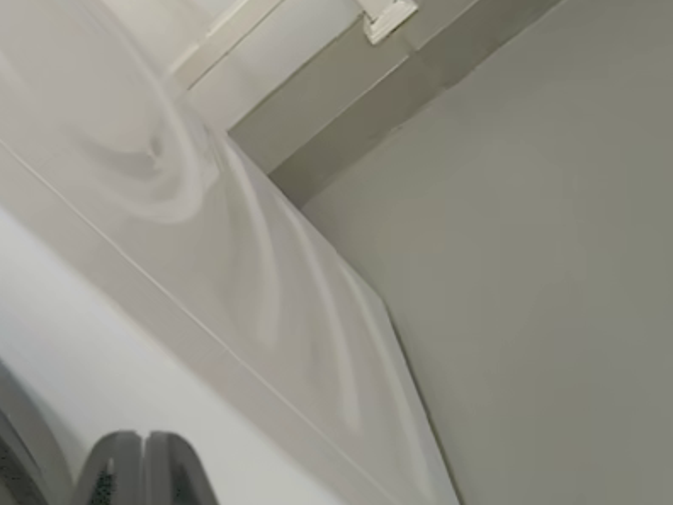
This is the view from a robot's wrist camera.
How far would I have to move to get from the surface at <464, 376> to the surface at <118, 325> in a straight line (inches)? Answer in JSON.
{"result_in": 18}
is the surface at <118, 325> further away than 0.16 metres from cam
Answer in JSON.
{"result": true}
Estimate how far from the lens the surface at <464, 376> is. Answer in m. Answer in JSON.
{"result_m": 0.77}
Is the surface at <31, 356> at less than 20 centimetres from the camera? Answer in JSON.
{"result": false}
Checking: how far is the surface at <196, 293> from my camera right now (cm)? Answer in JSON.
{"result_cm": 46}
